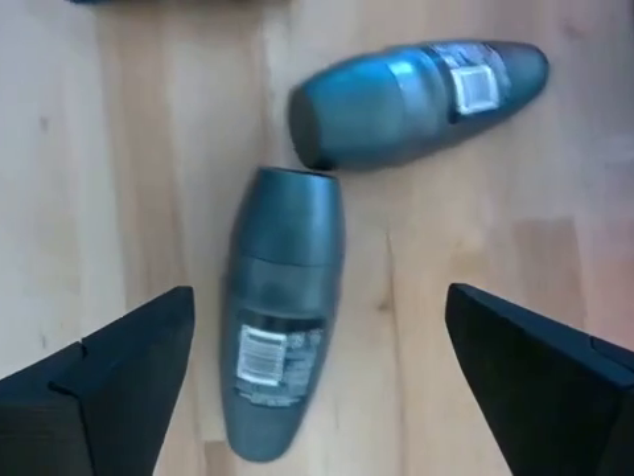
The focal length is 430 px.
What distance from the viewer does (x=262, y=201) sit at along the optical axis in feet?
0.479

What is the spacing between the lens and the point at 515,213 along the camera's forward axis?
202 millimetres

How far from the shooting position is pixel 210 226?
0.184 meters

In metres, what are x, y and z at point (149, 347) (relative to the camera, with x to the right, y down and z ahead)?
(-0.031, 0.020, 0.077)

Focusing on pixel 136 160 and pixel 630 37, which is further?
pixel 630 37

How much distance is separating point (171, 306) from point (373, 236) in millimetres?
118

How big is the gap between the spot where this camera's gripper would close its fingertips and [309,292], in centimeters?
4.0

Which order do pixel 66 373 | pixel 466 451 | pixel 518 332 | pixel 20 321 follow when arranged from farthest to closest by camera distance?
pixel 466 451 > pixel 20 321 > pixel 518 332 > pixel 66 373

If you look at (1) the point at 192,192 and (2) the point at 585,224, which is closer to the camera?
(1) the point at 192,192

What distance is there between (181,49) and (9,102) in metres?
0.077

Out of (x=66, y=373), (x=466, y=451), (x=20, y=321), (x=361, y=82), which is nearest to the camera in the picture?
(x=66, y=373)

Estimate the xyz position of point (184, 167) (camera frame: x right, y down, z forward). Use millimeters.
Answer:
(-58, -31, 184)

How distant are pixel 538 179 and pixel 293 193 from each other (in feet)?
0.410

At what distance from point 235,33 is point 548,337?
17.3cm

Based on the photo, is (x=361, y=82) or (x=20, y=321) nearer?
(x=361, y=82)

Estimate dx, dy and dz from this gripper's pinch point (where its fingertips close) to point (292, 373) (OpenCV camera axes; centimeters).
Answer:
(-1.3, 3.1, 4.7)

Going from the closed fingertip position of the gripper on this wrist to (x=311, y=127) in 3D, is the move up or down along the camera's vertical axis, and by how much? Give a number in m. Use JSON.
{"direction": "up", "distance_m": 0.057}

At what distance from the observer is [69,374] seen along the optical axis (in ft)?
0.200

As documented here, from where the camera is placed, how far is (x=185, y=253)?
7.17 inches

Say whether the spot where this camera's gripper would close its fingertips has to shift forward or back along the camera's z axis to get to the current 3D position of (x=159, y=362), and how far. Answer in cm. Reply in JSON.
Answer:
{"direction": "back", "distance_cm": 2.8}

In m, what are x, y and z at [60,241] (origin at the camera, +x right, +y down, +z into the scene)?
(-0.109, 0.001, 0.176)

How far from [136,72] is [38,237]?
0.082m

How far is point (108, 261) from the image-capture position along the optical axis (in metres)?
0.178

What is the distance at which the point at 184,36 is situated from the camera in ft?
0.610

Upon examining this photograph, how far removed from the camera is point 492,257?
0.656 ft

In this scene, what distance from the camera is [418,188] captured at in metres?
0.197

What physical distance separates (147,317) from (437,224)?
14.5 centimetres
